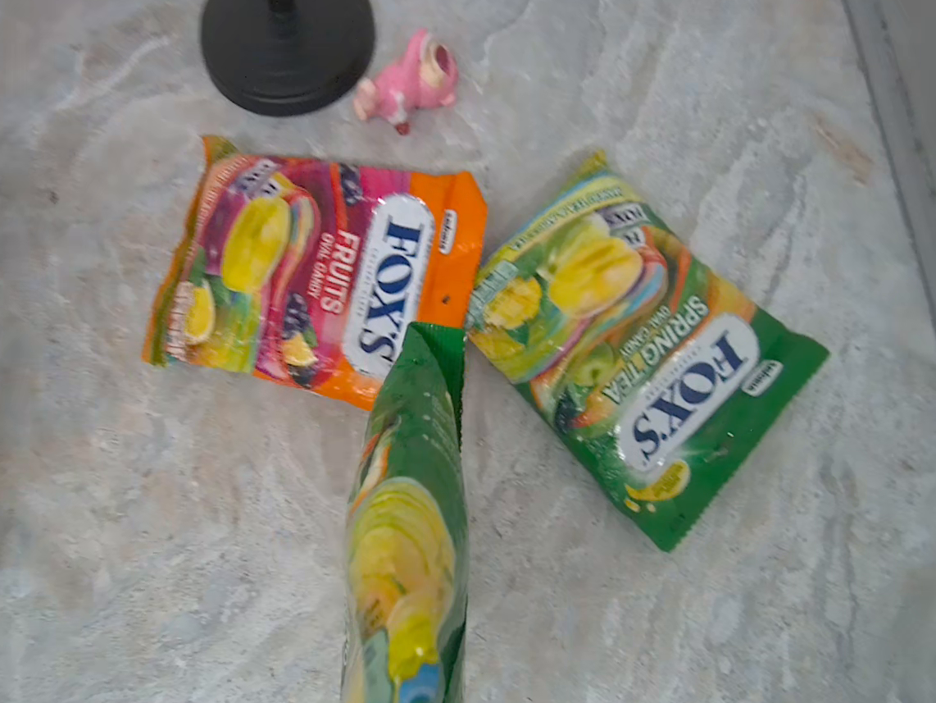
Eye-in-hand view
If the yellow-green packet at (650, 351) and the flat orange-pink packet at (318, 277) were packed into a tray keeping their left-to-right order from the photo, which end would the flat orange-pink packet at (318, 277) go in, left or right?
left
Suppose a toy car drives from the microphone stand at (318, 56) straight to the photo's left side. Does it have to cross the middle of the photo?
no
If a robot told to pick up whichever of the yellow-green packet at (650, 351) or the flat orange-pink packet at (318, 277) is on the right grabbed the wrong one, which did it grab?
the flat orange-pink packet
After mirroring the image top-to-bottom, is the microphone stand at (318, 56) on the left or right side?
left
